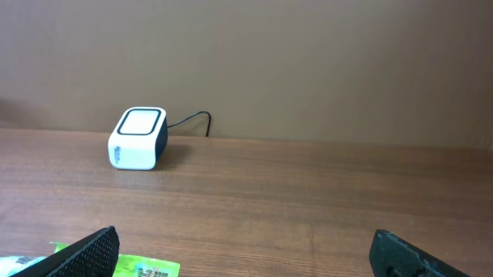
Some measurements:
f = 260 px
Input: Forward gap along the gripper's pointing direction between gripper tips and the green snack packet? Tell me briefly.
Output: The green snack packet: 115 millimetres.
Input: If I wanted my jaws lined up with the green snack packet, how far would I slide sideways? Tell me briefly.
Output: Something like 104 millimetres left.
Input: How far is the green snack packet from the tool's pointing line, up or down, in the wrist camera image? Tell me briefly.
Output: 160 millimetres down in the wrist view.
